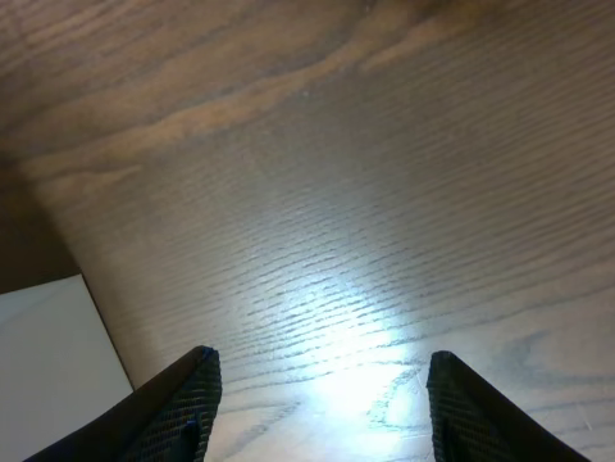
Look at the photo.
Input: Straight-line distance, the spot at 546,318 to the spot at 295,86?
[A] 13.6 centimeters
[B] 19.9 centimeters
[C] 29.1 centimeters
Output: B
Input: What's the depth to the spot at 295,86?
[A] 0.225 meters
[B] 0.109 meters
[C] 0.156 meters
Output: A
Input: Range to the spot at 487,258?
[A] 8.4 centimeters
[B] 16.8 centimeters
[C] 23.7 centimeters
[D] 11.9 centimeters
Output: C
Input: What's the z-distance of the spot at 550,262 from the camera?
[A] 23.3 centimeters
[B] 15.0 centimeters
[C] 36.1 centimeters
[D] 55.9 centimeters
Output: A
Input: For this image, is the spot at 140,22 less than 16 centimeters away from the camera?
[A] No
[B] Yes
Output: A
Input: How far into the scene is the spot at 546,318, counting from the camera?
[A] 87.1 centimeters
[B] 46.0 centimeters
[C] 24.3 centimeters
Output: C
